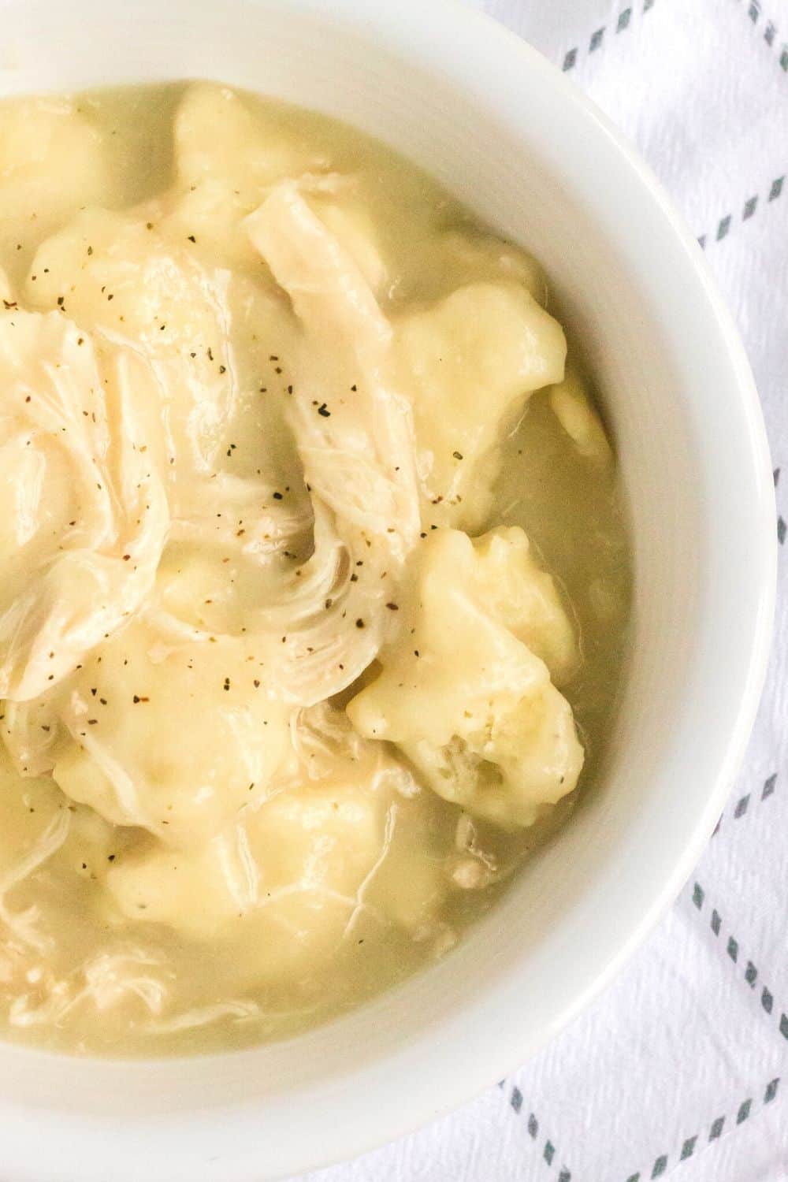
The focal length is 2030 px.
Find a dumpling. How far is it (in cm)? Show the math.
Pixel: (300, 860)
Opposite edges: (130, 917), (428, 815)
Size in pixels = √((428 - 130)² + (917 - 815)²) = 315 px
True size ≈ 4.5 cm
Distance from the camera = focal length · true size / size in pixels = 2030 · 4.5 / 315 = 29.0 cm
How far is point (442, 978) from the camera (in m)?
0.293
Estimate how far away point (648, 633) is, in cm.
29.2
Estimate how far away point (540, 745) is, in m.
0.285
